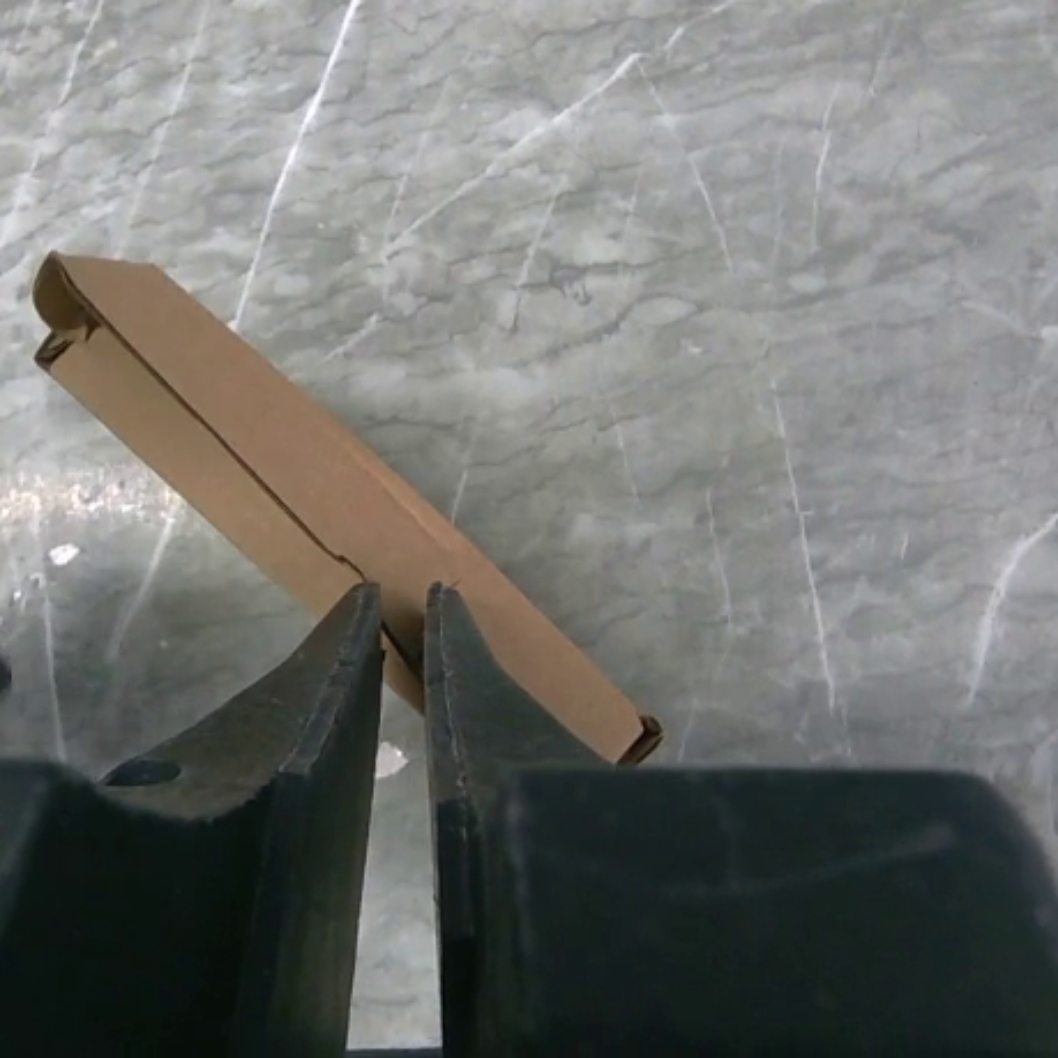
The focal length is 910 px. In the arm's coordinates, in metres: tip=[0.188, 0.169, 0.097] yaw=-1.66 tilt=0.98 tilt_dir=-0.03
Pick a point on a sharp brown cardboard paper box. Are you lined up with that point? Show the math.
Sharp brown cardboard paper box: pixel (240, 441)
Going straight down, the gripper lands at: (402, 611)
Gap right in the picture ≈ -0.030 m
Gap up in the picture ≈ 0.029 m
Picture right, in the arm's axes = (cos(yaw), sin(yaw)) = (cos(-1.66), sin(-1.66)) = (-0.089, -0.996)
Picture up, in the arm's axes = (-sin(yaw), cos(yaw)) = (0.996, -0.089)
Move = gap right × picture right + gap up × picture up = -0.030 × (-0.089, -0.996) + 0.029 × (0.996, -0.089) = (0.032, 0.027) m
Goal = tip + move = (0.188, 0.169) + (0.032, 0.027) = (0.220, 0.196) m
Length of the move = √(0.032² + 0.027²) = 0.042 m
Lined up (within 0.02 m)? 0.042 ≥ 0.02, so no
